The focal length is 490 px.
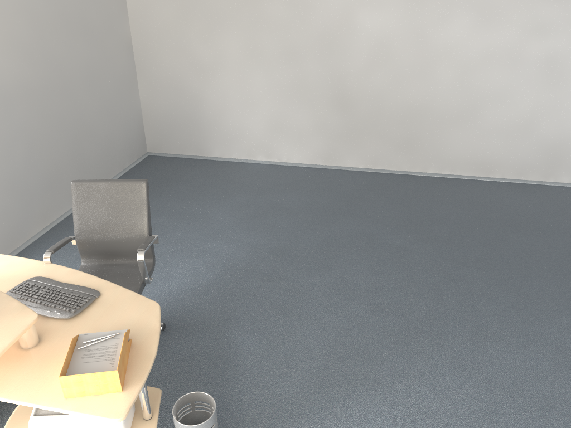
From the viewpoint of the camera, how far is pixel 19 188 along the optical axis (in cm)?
436

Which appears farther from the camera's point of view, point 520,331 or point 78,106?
point 78,106

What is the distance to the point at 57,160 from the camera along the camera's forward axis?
190 inches

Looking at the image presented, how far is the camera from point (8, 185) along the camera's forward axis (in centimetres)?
423

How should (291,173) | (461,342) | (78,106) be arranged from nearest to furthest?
(461,342)
(78,106)
(291,173)

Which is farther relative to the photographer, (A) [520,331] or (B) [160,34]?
(B) [160,34]

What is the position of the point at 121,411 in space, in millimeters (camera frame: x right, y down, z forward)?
(-639, 770, 1926)

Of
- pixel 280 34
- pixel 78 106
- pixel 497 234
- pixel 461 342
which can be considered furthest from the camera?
pixel 280 34

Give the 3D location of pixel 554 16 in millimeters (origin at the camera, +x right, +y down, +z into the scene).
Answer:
(2682, -1965, 4929)

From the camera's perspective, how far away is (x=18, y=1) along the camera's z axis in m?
4.15

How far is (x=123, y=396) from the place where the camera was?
199 centimetres

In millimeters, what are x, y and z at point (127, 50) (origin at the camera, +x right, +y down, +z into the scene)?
(-1882, -1955, 5907)

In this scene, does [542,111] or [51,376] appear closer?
[51,376]

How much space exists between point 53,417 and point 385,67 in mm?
4653

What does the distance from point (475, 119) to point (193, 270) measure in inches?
140

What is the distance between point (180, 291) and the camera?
386cm

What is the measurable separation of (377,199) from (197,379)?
3.00 meters

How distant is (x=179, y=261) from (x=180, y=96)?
106 inches

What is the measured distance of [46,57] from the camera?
455 centimetres

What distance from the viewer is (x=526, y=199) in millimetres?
5305

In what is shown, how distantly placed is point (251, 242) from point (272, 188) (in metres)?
1.22

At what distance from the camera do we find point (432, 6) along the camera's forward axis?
512cm

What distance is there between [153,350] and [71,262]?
237 centimetres
